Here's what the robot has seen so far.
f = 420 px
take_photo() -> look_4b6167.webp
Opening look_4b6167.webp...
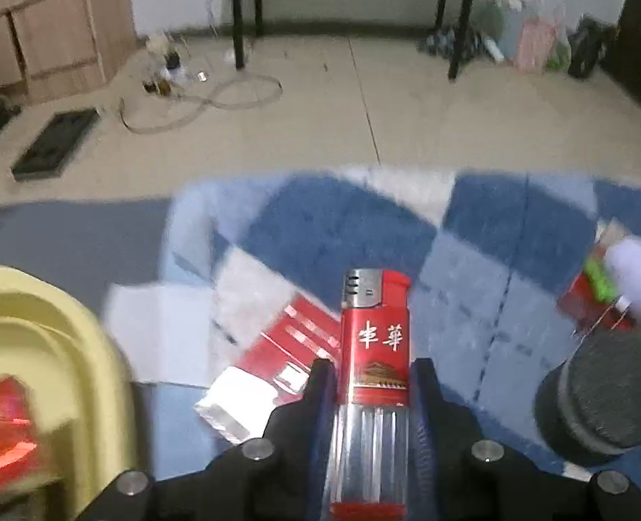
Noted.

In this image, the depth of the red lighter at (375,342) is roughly 0.116 m.
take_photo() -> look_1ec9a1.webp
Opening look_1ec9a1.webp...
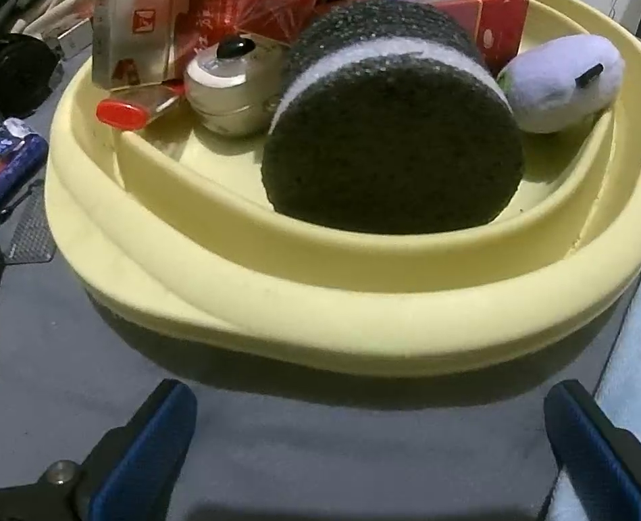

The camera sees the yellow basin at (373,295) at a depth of 0.082 m.
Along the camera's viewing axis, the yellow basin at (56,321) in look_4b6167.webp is 0.209 m out.
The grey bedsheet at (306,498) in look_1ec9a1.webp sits 0.090 m from the camera.
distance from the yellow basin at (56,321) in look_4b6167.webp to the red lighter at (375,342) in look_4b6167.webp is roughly 0.197 m
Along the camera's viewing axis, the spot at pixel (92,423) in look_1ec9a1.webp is 0.102 m out.
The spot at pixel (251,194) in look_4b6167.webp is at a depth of 0.294 m.
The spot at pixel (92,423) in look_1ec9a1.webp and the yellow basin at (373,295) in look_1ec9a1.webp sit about 0.090 m from each other.
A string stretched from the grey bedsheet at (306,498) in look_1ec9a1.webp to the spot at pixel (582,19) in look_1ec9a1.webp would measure 0.239 m.
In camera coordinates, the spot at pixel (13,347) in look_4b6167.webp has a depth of 0.211 m.
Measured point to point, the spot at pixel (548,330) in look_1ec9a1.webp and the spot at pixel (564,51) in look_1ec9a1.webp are 0.102 m apart.
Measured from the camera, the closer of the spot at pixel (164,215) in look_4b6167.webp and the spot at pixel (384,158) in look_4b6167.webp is the spot at pixel (164,215) in look_4b6167.webp.
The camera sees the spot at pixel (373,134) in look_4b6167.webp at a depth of 1.142 m.
